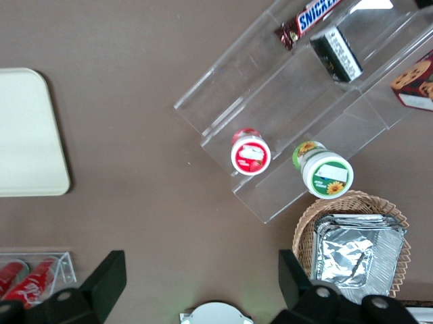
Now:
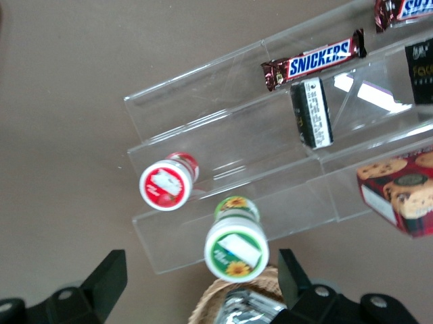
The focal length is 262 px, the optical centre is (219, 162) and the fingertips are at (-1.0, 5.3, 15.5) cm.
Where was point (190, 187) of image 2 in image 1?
[269, 150]
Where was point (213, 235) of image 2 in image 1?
[309, 171]
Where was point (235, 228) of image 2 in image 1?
[323, 161]
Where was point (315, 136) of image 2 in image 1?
[347, 72]
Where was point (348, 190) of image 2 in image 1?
[387, 103]
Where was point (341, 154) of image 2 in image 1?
[373, 78]
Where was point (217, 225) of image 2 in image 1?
[308, 164]
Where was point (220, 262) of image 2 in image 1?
[321, 188]
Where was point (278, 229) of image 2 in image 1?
[344, 153]
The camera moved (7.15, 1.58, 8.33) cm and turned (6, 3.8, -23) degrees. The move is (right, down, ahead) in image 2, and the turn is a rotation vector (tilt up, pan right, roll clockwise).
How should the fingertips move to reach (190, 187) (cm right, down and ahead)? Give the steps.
In image 1: (269, 150)
Lens distortion: small
Without the rotation = (269, 150) rotated by (-6, -3.8, 23) degrees = (247, 194)
Shift in x = 247 − 190 = 57 px
Pixels from centre = 247 − 219 = 28 px
Depth = (focal length × move right − pixels from centre × move ahead) / shift = (262 × 7.15 − 28 × 8.33) / 57 = (1873.3 − 233.24) / 57 = 1640.06 / 57 = 28.8 cm
Right of the camera = (x − centre x) × depth / focal length = (190 − 219) × 28.8 / 262 = -3.2 cm
Down from the camera = (y − centre y) × depth / focal length = (187 − 162) × 28.8 / 262 = 2.7 cm
Offset = (right, down, depth) − fingertips = (-3.2, 2.7, 28.8) − (-1.0, 5.3, 15.5) = (-2.2, -2.6, 13.3) cm
If I closed now, would that point be between the fingertips? no
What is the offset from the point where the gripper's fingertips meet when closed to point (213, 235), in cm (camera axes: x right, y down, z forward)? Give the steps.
In image 1: (309, 171)
Lens distortion: small
Without the rotation = (309, 171) rotated by (-6, -3.8, 23) degrees = (276, 229)
Shift in x = 276 − 213 = 63 px
Pixels from centre = 276 − 219 = 57 px
Depth = (focal length × move right − pixels from centre × move ahead) / shift = (262 × 7.15 − 57 × 8.33) / 63 = (1873.3 − 474.81) / 63 = 1398.49 / 63 = 22.2 cm
Right of the camera = (x − centre x) × depth / focal length = (213 − 219) × 22.2 / 262 = -0.5 cm
Down from the camera = (y − centre y) × depth / focal length = (235 − 162) × 22.2 / 262 = 6.2 cm
Offset = (right, down, depth) − fingertips = (-0.5, 6.2, 22.2) − (-1.0, 5.3, 15.5) = (0.5, 0.9, 6.7) cm
If I closed now, would that point be between the fingertips? no
